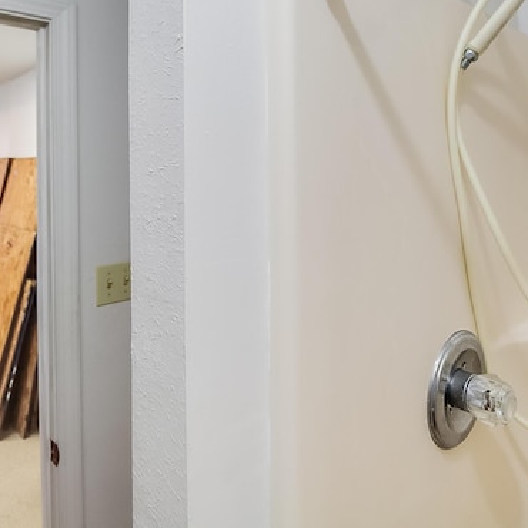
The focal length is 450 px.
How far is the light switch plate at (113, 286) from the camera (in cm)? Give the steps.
Edge pixels: (113, 263), (113, 303)
Physical span ≈ 11.3 cm
Span in the image = 303 − 263 = 40 px
Distance = focal length × physical span ÷ span in the image = 450 × 11.3 ÷ 40 = 127.1 cm
